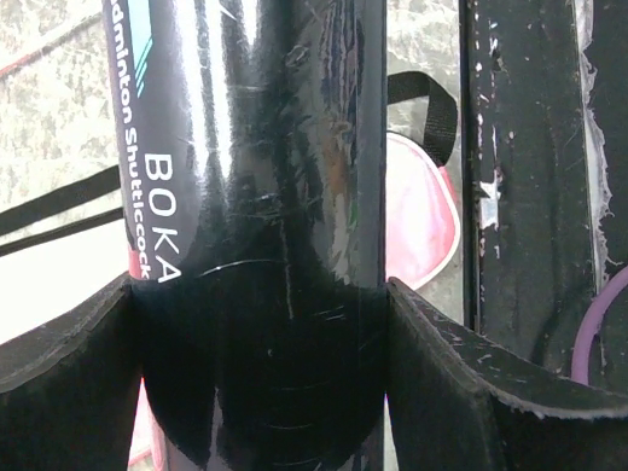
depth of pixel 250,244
Estimated at 10.1cm.

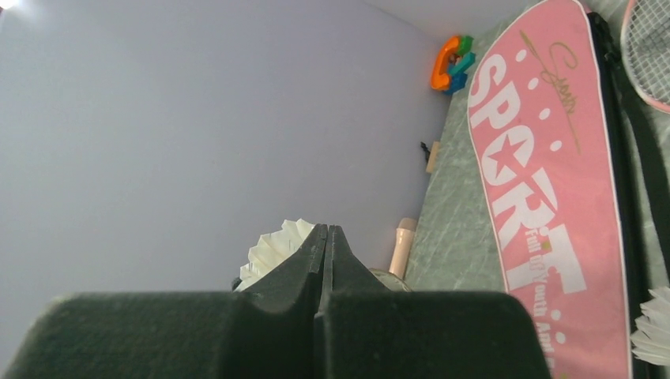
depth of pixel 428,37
Estimated at 83.7cm.

